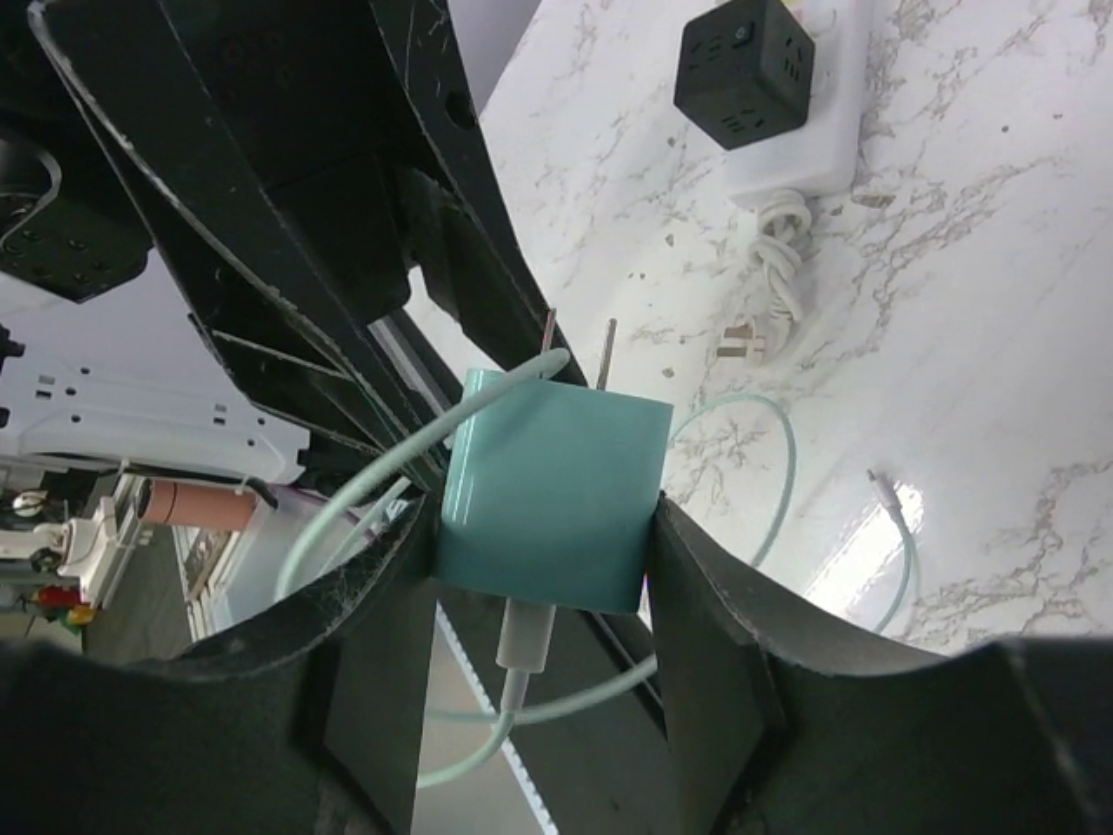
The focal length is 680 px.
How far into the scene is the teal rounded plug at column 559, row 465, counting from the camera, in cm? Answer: Around 13 centimeters.
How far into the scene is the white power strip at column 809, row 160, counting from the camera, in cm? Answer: Around 41 centimeters.
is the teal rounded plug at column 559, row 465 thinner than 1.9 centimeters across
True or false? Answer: False.
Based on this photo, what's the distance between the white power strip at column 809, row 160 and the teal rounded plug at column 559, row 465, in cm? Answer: Around 36 centimeters.
